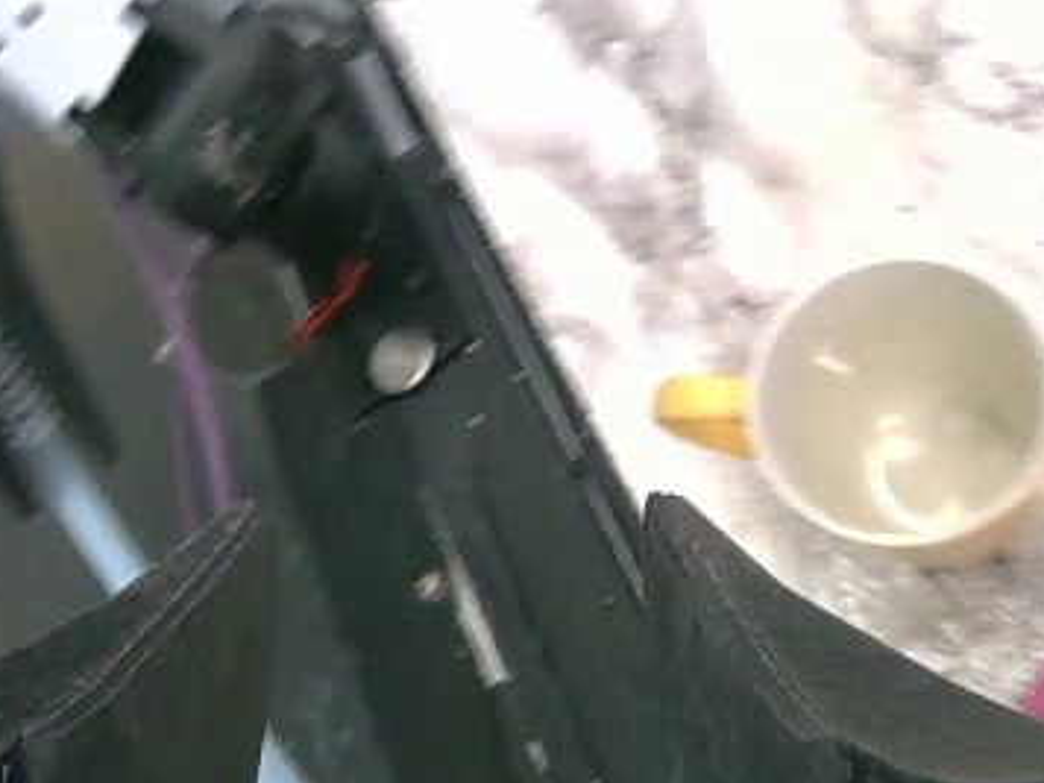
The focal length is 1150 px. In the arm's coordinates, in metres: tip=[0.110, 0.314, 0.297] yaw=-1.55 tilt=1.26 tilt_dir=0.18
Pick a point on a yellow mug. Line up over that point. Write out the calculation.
Yellow mug: pixel (890, 409)
Going straight down, the gripper lands at: (879, 691)
Gap right in the image ~ 0.017 m
Gap up in the image ~ 0.092 m
Image right, in the arm's axes = (cos(yaw), sin(yaw)) = (cos(-1.55), sin(-1.55)) = (0.021, -1.000)
Image up, in the arm's axes = (-sin(yaw), cos(yaw)) = (1.000, 0.021)
Move = gap right * image right + gap up * image up = 0.017 * (0.021, -1.000) + 0.092 * (1.000, 0.021) = (0.092, -0.015) m
Goal = tip + move = (0.110, 0.314) + (0.092, -0.015) = (0.202, 0.299) m
Distance to move = sqrt(0.092**2 + (-0.015)**2) = 0.093 m
Already lined up (within 0.02 m)? 0.093 >= 0.02, so no
